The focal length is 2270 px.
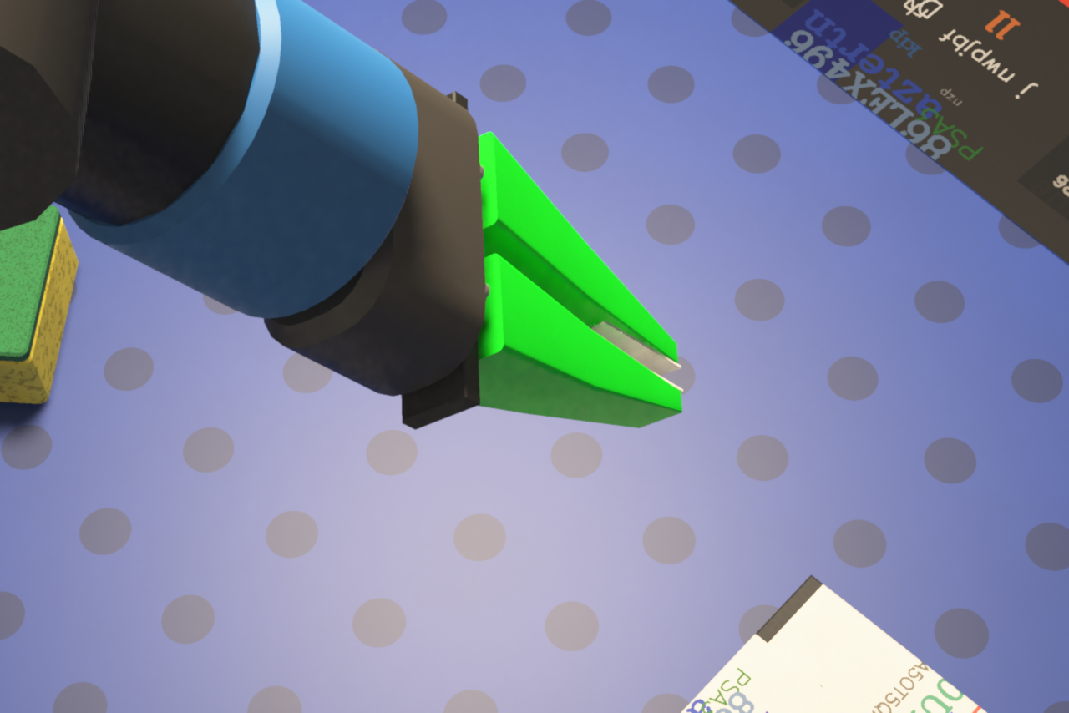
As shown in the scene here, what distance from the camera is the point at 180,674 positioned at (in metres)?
0.858

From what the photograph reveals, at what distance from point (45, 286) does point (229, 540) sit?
0.127 m

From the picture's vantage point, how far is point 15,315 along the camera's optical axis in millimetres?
894

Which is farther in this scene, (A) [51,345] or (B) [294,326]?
(A) [51,345]

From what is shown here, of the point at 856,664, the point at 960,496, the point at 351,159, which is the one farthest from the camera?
the point at 960,496

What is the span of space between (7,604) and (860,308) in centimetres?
36.1

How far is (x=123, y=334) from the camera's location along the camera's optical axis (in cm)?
93.5

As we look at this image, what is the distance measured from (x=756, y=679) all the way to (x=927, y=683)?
0.199ft

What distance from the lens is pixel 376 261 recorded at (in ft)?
1.697

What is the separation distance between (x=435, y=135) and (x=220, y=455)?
382mm

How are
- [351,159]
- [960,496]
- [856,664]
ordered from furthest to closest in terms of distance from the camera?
[960,496], [856,664], [351,159]

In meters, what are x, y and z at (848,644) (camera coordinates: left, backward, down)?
(-0.113, -0.815, 0.104)

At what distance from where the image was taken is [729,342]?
0.924 metres

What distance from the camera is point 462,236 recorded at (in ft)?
1.784

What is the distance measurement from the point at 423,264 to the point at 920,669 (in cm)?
35.3

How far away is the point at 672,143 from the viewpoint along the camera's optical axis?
0.975 m

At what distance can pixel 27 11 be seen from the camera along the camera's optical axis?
16.29 inches

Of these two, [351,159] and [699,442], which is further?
[699,442]

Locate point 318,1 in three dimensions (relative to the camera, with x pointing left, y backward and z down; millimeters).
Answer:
(97, -1021, -160)

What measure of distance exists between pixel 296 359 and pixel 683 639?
199 millimetres

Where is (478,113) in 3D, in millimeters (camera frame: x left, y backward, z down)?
(25, -987, -106)

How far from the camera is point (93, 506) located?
0.895 m

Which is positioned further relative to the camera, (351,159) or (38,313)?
(38,313)
